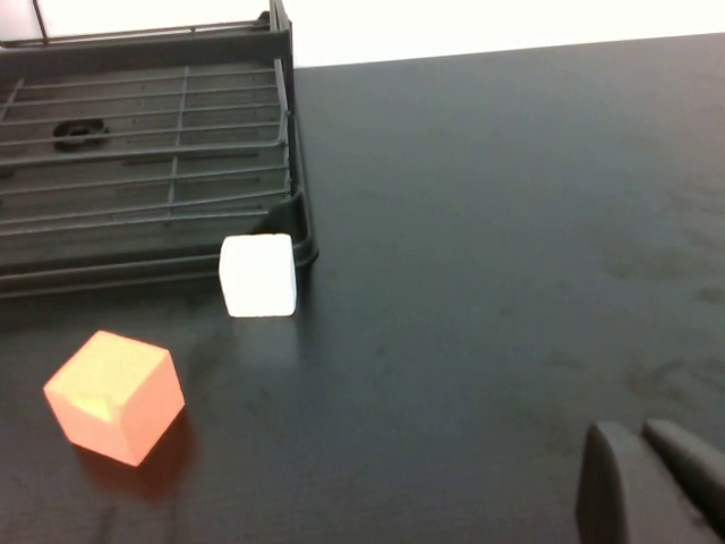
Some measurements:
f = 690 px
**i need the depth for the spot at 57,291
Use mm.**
394 mm

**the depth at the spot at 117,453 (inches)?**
12.0 in

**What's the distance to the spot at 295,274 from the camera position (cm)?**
41.1 cm

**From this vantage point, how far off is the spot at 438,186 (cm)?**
48.5 cm

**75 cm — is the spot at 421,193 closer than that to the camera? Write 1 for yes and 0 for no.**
1

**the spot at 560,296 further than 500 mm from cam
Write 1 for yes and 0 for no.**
0

